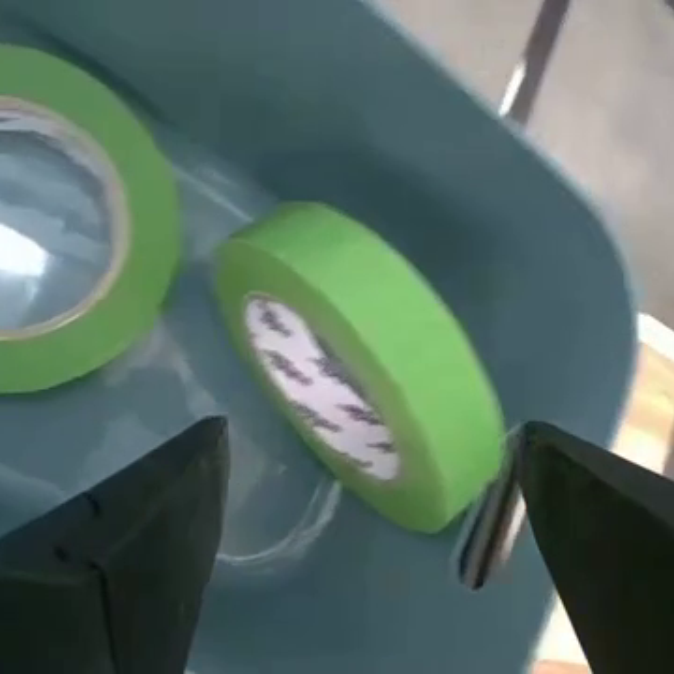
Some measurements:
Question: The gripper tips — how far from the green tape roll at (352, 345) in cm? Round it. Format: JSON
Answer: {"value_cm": 6}

